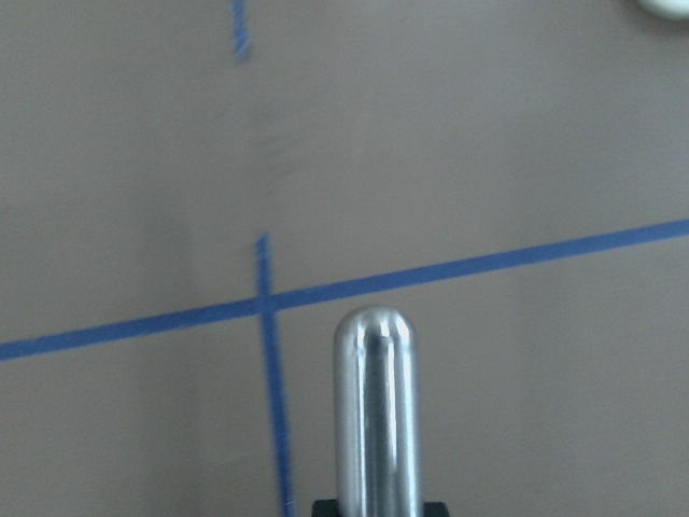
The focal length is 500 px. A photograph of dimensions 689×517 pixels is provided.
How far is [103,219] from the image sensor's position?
11.26 inches

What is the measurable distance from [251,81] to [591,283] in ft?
0.775

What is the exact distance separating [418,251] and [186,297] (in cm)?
13.6

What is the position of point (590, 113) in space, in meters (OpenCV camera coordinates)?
(0.152, -0.092, 0.310)

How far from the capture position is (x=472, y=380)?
0.954 feet

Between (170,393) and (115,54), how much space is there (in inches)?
7.88

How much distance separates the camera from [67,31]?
0.295 metres

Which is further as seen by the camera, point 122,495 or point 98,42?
point 98,42

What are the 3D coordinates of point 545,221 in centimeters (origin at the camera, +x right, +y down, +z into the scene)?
(12.1, -2.4, 30.2)

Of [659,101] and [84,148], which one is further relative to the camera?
[659,101]

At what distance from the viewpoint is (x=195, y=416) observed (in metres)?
0.278

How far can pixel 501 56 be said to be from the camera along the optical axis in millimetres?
308

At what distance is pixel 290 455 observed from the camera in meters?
0.278

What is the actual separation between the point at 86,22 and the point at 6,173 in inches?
3.97

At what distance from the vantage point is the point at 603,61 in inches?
12.34

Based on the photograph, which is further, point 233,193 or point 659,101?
point 659,101

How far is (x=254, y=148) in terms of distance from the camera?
0.965 feet

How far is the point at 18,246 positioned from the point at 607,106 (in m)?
0.360

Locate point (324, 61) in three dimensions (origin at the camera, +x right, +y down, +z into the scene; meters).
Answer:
(-0.012, -0.120, 0.301)

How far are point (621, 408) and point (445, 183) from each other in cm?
16.9

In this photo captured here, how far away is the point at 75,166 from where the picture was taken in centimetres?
28.8
